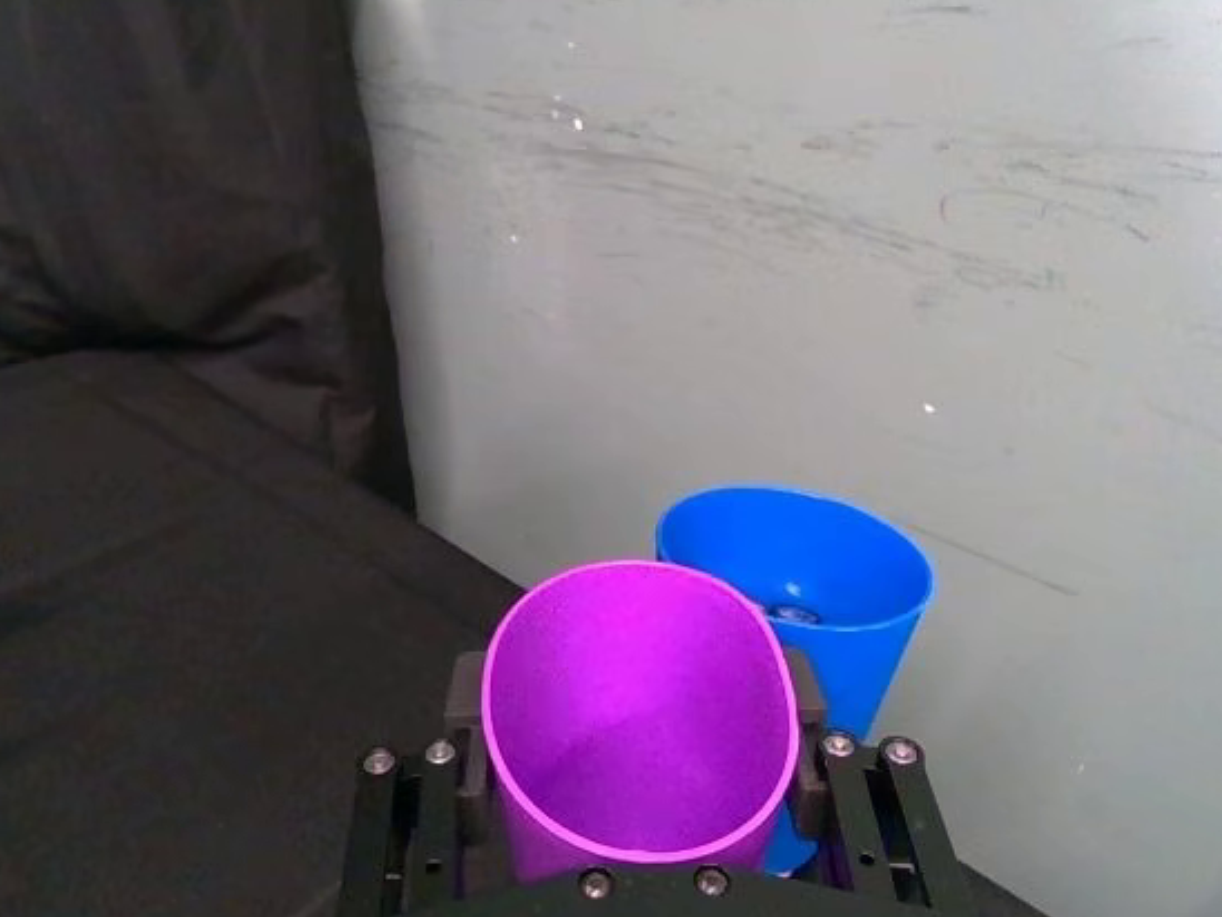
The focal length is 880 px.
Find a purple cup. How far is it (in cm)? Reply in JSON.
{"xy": [634, 726], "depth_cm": 17.2}
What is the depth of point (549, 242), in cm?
77.4
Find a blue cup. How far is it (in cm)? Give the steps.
Pixel: (812, 581)
Endpoints: (720, 487), (897, 660)
Apparent span = sqrt((897 - 720)**2 + (660 - 487)**2) = 248 px
Physical span ~ 7.6 cm
Depth = focal length * physical span / apparent span = 880 * 7.6 / 248 = 27.0 cm
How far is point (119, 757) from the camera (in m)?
0.373
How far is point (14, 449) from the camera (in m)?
0.606
